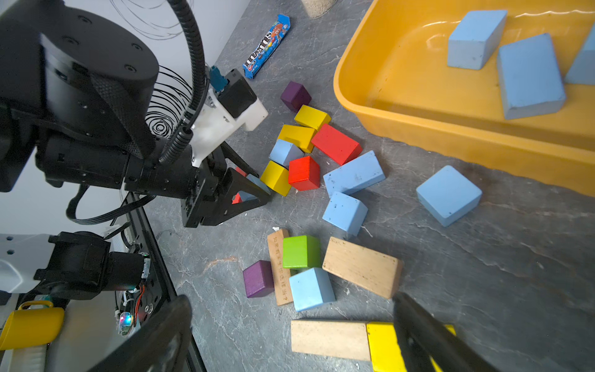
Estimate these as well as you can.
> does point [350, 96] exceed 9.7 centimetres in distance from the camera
Yes.
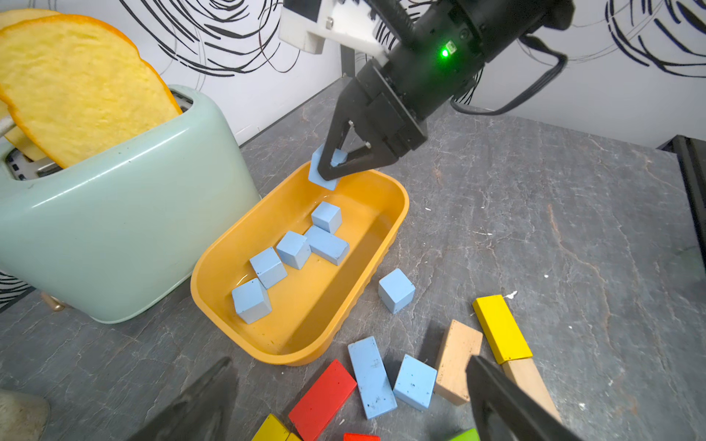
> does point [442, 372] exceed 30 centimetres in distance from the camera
No.
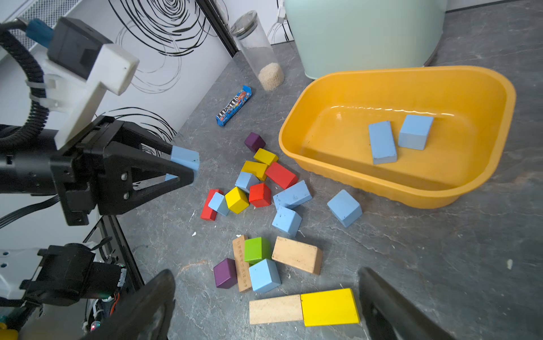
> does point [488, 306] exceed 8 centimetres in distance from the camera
Yes.
